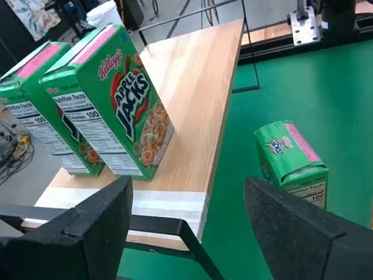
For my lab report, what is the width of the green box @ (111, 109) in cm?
7.9
